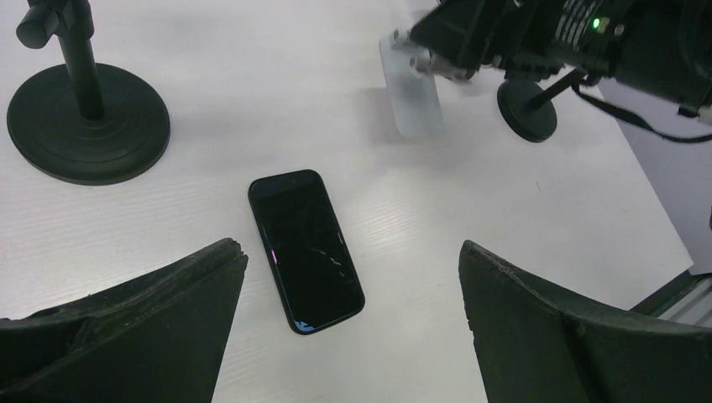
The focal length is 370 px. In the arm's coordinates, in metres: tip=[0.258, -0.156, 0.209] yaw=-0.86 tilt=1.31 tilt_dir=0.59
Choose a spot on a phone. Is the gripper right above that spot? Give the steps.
Phone: pixel (322, 297)
Spot straight below the gripper: (265, 305)
Gap right in the picture ≈ 0.050 m
Gap up in the picture ≈ 0.009 m
Picture right, in the arm's axes = (cos(yaw), sin(yaw)) = (cos(-0.86), sin(-0.86)) = (0.652, -0.758)
Picture up, in the arm's axes = (-sin(yaw), cos(yaw)) = (0.758, 0.652)
Move = gap right * picture right + gap up * picture up = 0.050 * (0.652, -0.758) + 0.009 * (0.758, 0.652) = (0.039, -0.032) m
Goal = tip + move = (0.258, -0.156) + (0.039, -0.032) = (0.297, -0.188) m
Distance to move = sqrt(0.039^2 + (-0.032)^2) = 0.050 m
Lined up (within 0.02 m)? 0.050 >= 0.02, so no
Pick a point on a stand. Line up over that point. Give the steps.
Stand: pixel (87, 113)
Spot straight below the gripper: (265, 305)
Gap right in the picture ≈ -0.160 m
Gap up in the picture ≈ 0.134 m
Picture right, in the arm's axes = (cos(yaw), sin(yaw)) = (cos(-0.86), sin(-0.86)) = (0.652, -0.758)
Picture up, in the arm's axes = (-sin(yaw), cos(yaw)) = (0.758, 0.652)
Move = gap right * picture right + gap up * picture up = -0.160 * (0.652, -0.758) + 0.134 * (0.758, 0.652) = (-0.003, 0.209) m
Goal = tip + move = (0.258, -0.156) + (-0.003, 0.209) = (0.255, 0.053) m
Distance to move = sqrt((-0.003)^2 + 0.209^2) = 0.209 m
Lined up to begin with (within 0.02 m)? 0.209 >= 0.02, so no
